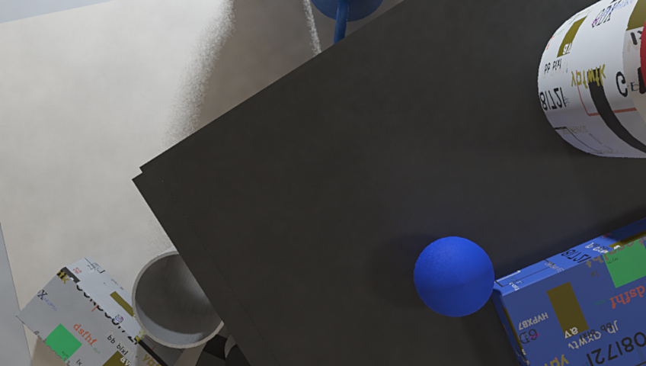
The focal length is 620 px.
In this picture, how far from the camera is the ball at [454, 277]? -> about 0.317m
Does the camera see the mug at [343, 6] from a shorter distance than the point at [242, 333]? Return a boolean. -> false
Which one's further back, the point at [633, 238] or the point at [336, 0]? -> the point at [336, 0]
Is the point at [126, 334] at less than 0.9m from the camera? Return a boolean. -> true
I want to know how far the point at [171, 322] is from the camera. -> about 0.596m
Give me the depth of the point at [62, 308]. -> about 0.581m
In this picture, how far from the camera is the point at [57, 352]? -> about 0.583m
